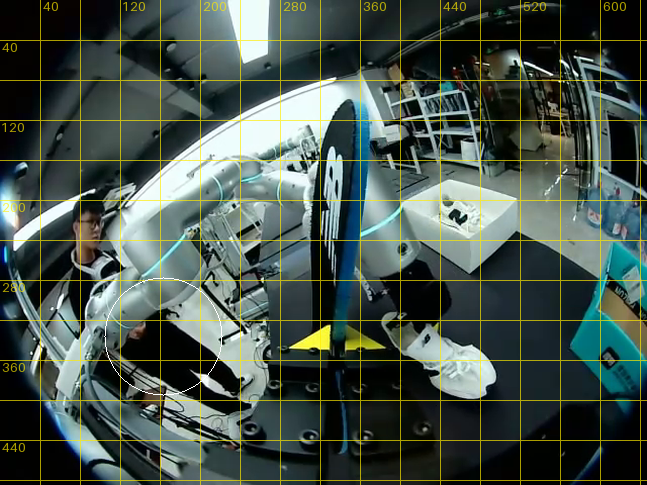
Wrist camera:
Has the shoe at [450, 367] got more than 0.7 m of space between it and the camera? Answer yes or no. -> no
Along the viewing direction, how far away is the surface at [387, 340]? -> It's 0.52 m away.
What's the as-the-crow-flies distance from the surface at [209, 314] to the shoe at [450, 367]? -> roughly 3.11 m
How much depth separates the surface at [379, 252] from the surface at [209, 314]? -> 2.25 m behind.
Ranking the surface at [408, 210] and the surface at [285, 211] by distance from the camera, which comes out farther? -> the surface at [285, 211]
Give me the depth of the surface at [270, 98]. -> I'd estimate 3.50 m.
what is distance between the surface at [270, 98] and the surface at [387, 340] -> Straight line: 4.79 m.
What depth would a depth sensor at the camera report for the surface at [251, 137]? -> 3.82 m or so.
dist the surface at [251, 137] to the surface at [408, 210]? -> That's roughly 4.34 m.
